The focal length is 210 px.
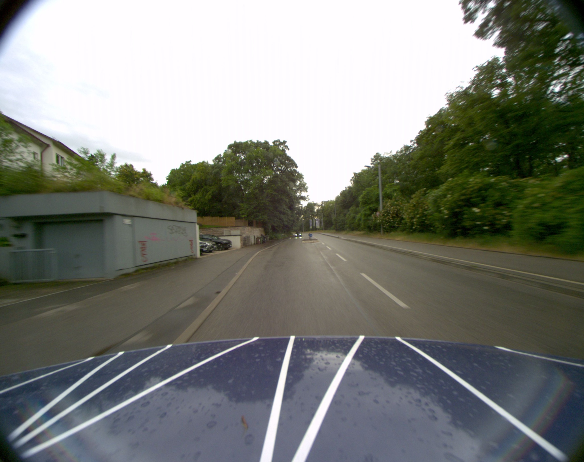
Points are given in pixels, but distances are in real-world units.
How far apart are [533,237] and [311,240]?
1923 centimetres

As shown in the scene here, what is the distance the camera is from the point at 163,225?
388 inches

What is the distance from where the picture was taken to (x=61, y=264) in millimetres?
7493

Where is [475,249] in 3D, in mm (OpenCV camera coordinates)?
(8251, 714, 9279)

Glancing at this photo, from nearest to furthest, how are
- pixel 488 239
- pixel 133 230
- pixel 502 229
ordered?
pixel 133 230 → pixel 488 239 → pixel 502 229

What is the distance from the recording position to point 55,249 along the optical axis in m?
7.52

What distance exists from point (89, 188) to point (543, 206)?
16367mm

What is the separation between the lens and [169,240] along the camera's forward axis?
33.5ft

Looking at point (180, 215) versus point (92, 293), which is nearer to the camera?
point (92, 293)

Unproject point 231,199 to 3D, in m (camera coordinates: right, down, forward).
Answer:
(-11.94, -6.45, 39.89)

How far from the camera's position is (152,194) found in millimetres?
9504

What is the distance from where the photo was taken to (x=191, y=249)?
39.5 ft

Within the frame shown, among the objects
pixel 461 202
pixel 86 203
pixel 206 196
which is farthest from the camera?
pixel 206 196

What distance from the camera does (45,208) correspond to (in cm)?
691

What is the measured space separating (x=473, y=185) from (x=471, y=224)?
2.62 meters

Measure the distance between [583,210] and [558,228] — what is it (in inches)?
40.1

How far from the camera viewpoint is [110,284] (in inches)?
273

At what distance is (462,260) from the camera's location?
7.13 meters

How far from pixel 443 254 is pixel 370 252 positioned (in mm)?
3354

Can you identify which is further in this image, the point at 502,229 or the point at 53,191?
the point at 502,229

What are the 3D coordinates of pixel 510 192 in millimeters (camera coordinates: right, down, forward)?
(11047, -2078, 10430)

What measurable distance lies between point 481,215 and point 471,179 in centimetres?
222
